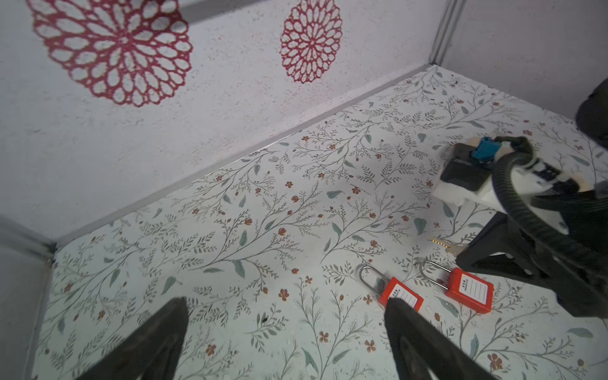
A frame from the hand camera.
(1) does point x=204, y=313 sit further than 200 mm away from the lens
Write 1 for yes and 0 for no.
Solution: 1
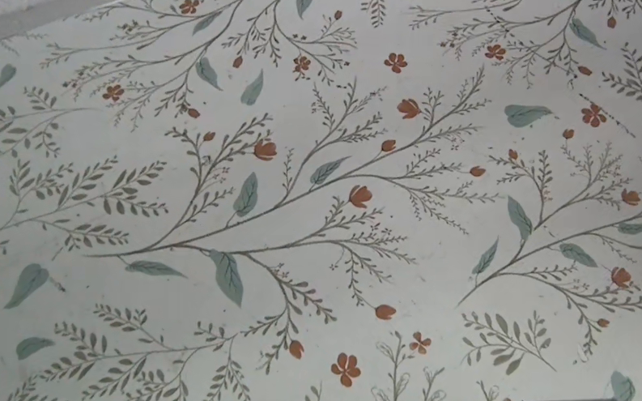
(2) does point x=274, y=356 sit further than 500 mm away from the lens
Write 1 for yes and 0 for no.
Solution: 0
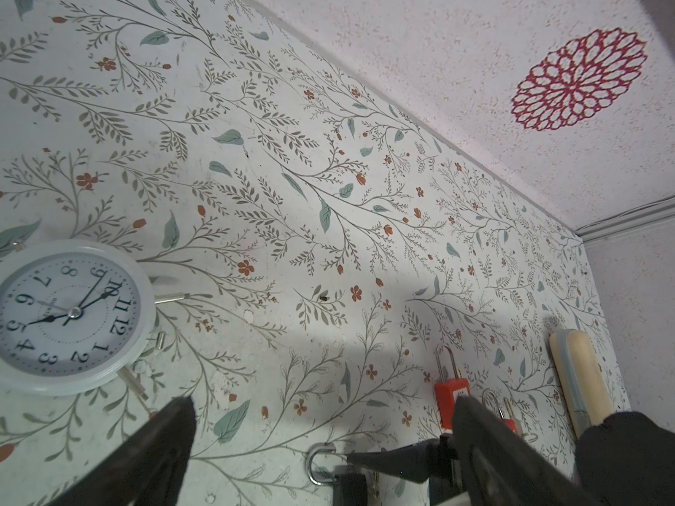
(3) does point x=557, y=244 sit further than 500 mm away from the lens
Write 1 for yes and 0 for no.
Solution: 1
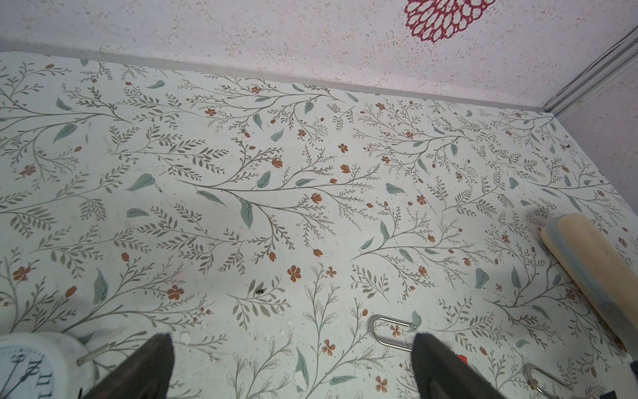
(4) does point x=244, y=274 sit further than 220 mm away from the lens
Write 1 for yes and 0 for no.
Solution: 1
